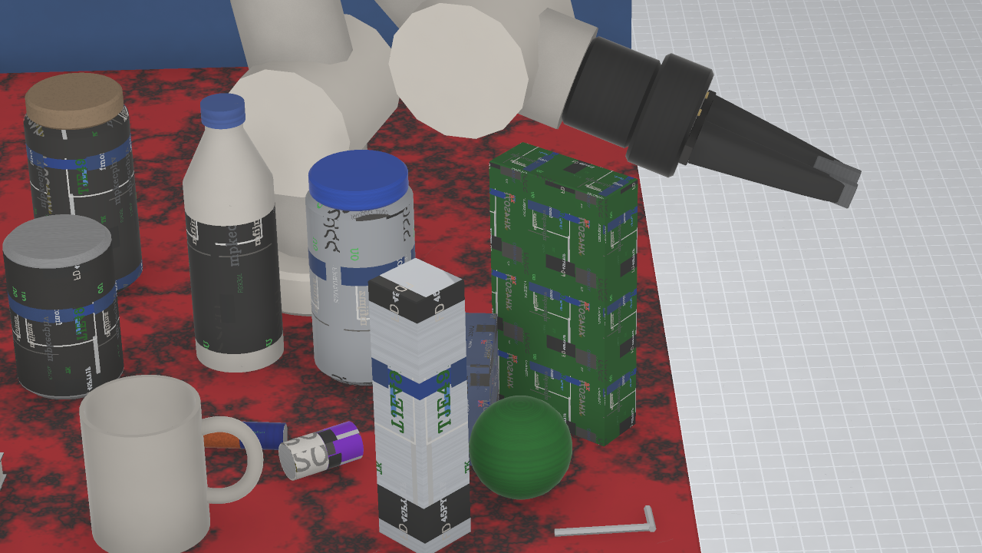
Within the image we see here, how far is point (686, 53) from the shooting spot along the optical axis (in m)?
4.22

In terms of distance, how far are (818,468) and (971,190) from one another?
774 mm

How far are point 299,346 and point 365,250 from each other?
137 millimetres

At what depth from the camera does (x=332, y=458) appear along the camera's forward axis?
69.32 inches

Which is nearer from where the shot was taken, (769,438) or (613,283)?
(613,283)

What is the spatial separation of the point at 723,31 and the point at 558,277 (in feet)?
8.50

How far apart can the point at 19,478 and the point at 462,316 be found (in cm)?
34.4

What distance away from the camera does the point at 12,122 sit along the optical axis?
2.26 meters

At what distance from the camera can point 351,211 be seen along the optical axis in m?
1.80

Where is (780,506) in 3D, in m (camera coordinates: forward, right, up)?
(3.091, 0.333, -0.264)

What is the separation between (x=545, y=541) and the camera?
1.70m

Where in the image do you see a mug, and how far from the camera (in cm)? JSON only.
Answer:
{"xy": [154, 464], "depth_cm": 165.4}

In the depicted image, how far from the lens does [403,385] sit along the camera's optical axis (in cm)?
163.2

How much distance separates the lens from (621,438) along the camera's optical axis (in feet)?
5.91

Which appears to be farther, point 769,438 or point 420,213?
point 769,438

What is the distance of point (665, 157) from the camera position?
1.81 m

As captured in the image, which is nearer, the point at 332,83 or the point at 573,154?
the point at 332,83

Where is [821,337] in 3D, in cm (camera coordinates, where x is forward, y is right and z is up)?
(343.1, 42.2, -7.8)
